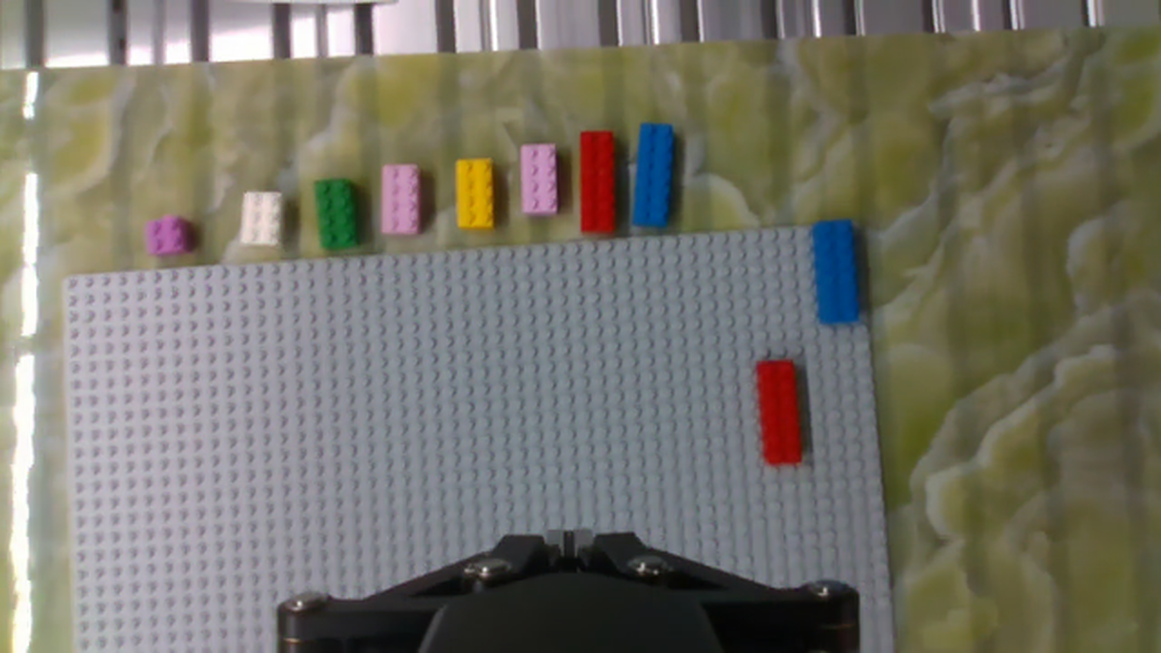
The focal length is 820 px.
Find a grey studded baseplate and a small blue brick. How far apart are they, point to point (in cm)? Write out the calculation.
Grey studded baseplate: at (349, 416), depth: about 38.6 cm
Small blue brick: at (655, 144), depth: about 39.0 cm
Gap in the image plane: about 19.4 cm
Depth gap = 39.0 - 38.6 = 0.4 cm
Total distance = sqrt(gap in the image plane^2 + depth gap^2) = sqrt(19.4^2 + 0.4^2) = 19.4 cm
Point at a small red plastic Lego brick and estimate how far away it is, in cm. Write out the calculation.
Pixel: (775, 370)
Edge pixels: (775, 362), (783, 463)
Size in the image = sqrt((783 - 775)^2 + (463 - 362)^2) = 101 px
True size: about 4.7 cm
Depth = focal length * true size / size in the image = 820 * 4.7 / 101 = 38.2 cm
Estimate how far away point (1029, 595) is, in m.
0.390
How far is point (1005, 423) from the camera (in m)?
0.394
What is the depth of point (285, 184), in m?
0.394
